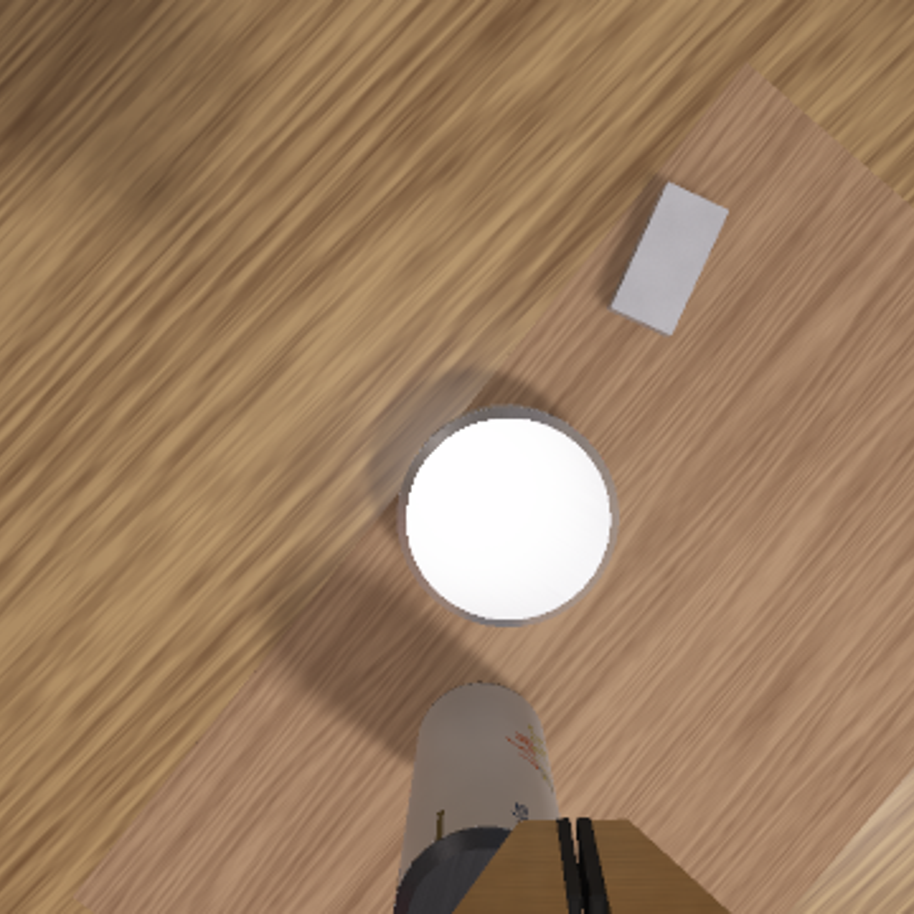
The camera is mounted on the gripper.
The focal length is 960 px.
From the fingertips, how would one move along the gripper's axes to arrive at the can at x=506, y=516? Left: 0.4 inches, up: 0.9 inches, forward: 8.5 inches
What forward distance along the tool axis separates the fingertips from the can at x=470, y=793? About 5.7 inches
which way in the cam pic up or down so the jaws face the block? Up
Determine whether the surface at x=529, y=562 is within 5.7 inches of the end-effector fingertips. No
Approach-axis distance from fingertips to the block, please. About 9.3 inches
